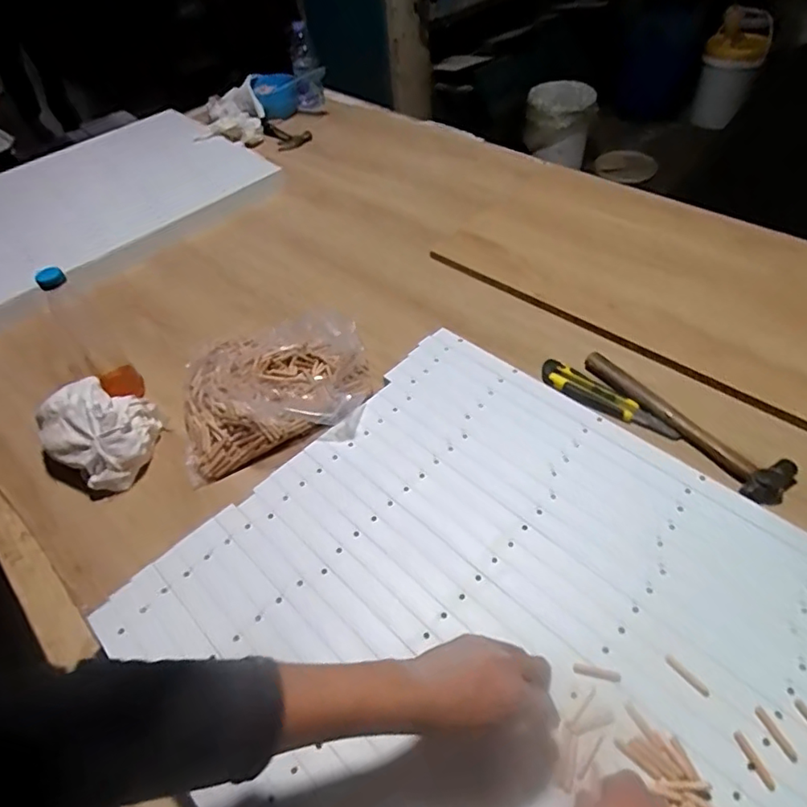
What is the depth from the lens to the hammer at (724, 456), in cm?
71.6
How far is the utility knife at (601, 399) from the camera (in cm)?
75.1
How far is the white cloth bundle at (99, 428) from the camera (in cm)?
73.4
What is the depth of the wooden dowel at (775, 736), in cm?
44.9
